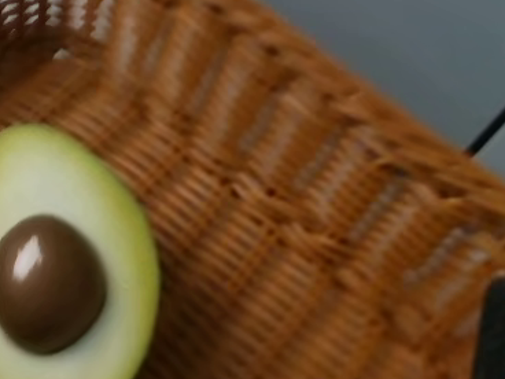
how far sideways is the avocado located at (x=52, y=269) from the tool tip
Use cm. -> 2.8 cm to the left.
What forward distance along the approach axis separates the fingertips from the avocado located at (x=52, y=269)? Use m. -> About 0.094 m.
